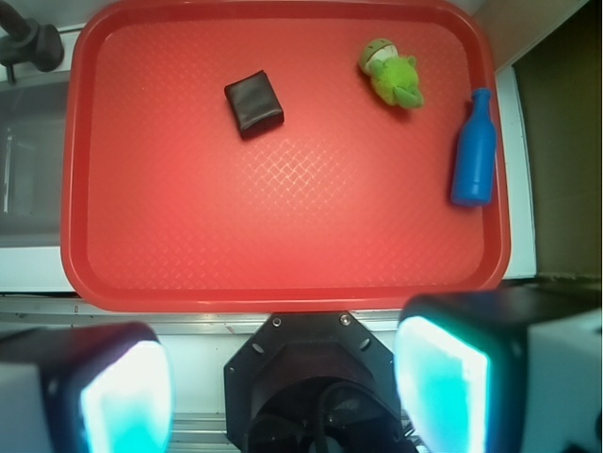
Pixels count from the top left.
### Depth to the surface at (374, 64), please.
Approx. 11.8 inches

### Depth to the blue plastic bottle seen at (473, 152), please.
Approx. 11.6 inches

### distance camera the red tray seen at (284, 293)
Approx. 11.8 inches

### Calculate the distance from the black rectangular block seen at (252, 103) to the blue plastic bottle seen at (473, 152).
Approx. 8.7 inches

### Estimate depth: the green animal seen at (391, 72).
Approx. 11.5 inches

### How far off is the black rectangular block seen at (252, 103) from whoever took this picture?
Approx. 11.8 inches

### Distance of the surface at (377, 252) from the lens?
Approx. 12.3 inches

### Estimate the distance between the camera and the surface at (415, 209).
Approx. 12.4 inches

